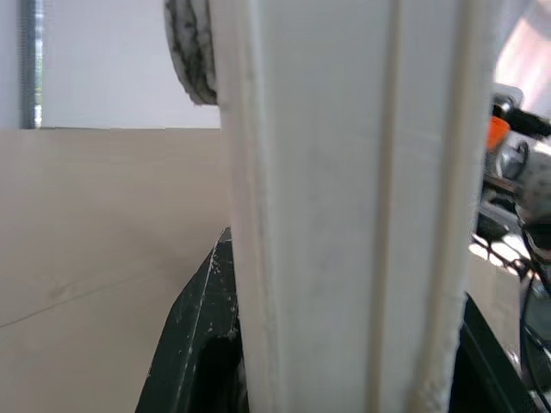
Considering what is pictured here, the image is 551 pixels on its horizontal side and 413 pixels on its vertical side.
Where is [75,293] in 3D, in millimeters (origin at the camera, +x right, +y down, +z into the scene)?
(-193, 83, 323)

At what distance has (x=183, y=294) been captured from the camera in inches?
2.68

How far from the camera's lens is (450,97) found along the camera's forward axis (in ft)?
0.176

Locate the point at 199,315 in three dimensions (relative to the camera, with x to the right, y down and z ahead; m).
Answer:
(-0.014, 0.020, 0.063)

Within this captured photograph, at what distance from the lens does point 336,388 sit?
62mm

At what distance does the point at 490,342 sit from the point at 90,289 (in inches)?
13.97

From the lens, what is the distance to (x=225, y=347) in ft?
0.200

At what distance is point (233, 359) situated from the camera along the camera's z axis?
62 mm

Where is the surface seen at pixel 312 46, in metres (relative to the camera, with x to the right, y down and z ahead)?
(0.005, -0.024, 0.050)

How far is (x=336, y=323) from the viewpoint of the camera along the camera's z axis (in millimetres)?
60

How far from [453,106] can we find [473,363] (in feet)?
0.153

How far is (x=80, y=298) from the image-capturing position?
0.321m

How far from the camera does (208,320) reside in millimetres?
62

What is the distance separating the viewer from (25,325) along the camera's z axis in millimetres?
279
